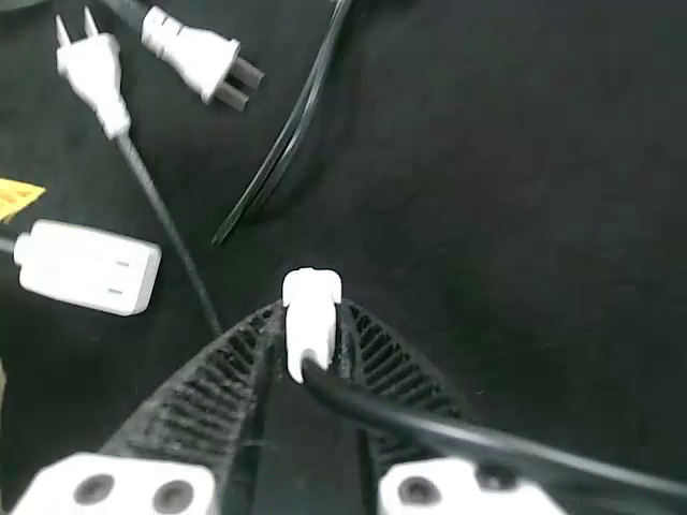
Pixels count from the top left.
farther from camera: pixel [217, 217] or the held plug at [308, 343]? I'd go with pixel [217, 217].
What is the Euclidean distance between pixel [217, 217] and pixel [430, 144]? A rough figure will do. Estimated: 101 millimeters.
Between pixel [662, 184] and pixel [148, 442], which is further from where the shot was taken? Farther: pixel [662, 184]
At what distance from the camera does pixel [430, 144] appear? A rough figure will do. Looks like 218 millimeters.
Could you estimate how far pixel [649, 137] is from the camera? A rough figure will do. 219 millimeters.
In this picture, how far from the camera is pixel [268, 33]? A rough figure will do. 217 millimeters, roughly.
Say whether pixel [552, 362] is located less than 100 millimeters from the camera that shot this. No.
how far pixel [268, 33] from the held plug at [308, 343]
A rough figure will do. Around 155 millimeters, point to point.
